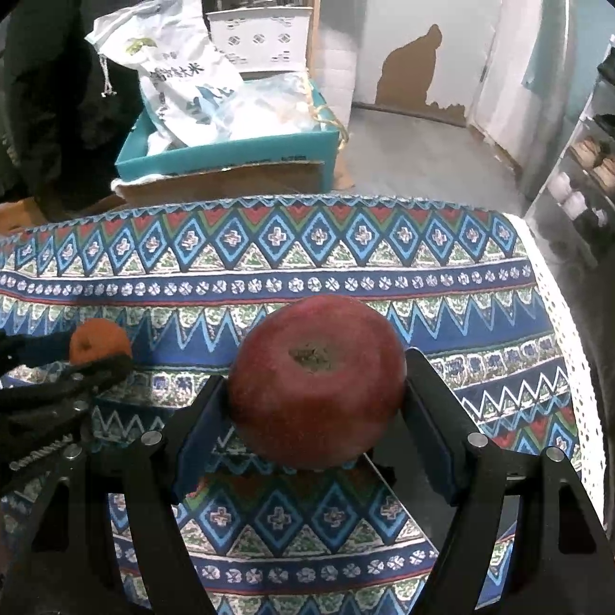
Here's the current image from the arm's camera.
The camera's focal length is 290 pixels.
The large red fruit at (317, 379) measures 0.063 meters across.
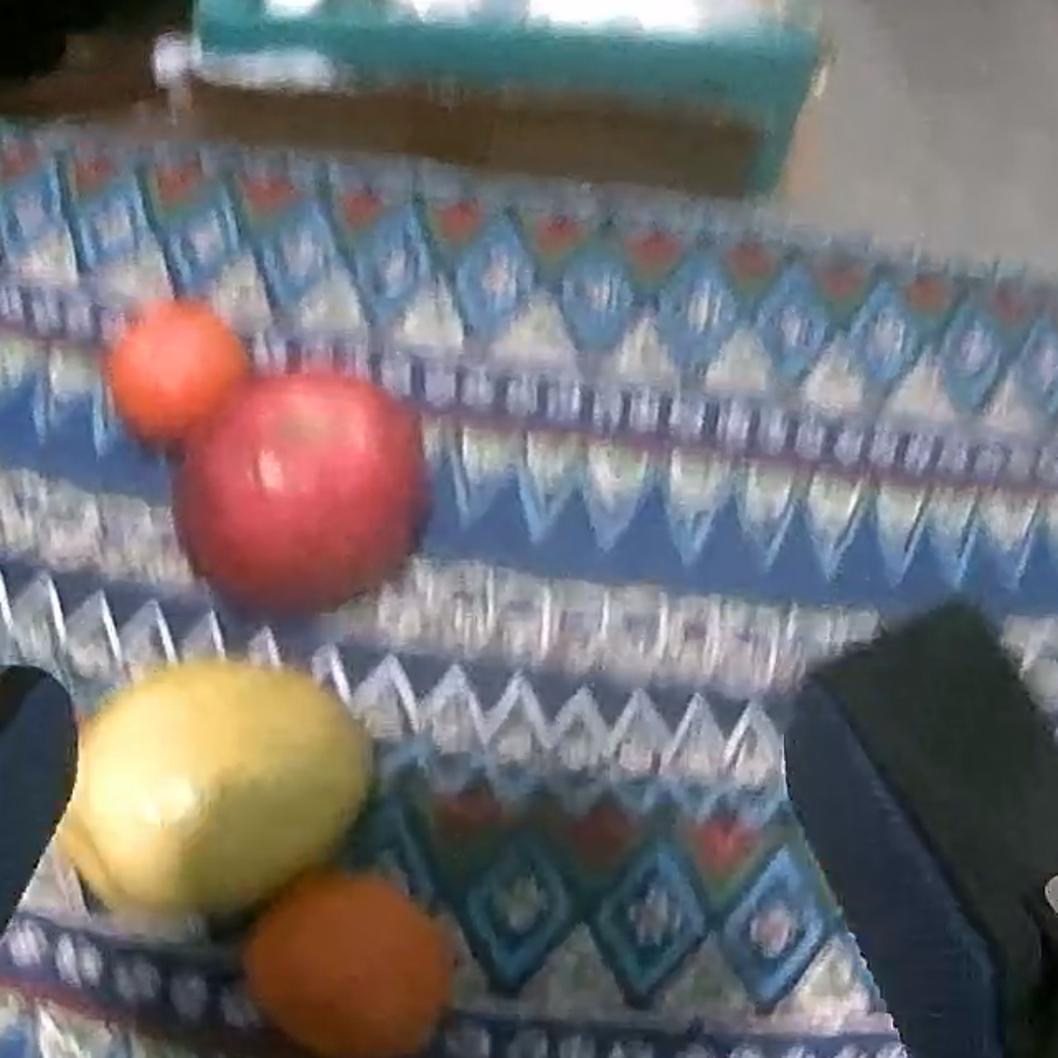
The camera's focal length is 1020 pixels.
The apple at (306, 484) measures 0.069 meters across.
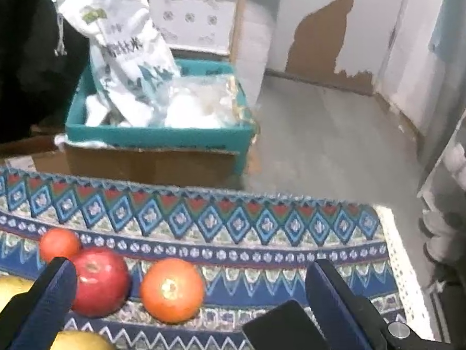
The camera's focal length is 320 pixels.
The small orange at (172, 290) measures 0.061 meters across.
